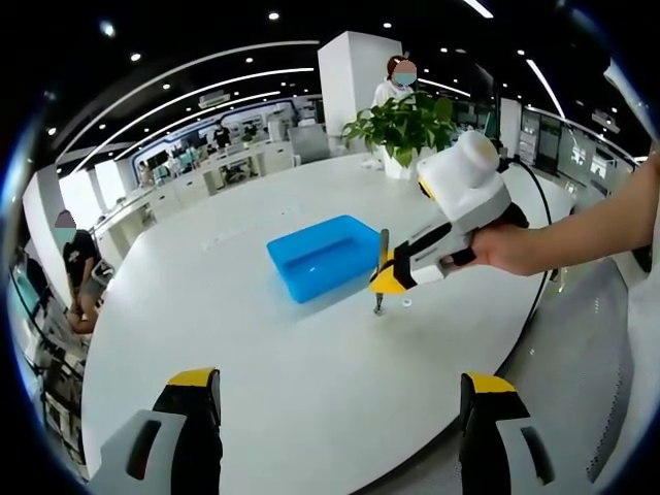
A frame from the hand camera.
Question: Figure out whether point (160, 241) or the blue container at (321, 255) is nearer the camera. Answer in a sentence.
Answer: Of the blue container at (321, 255) and point (160, 241), the lower depth value goes to the blue container at (321, 255).

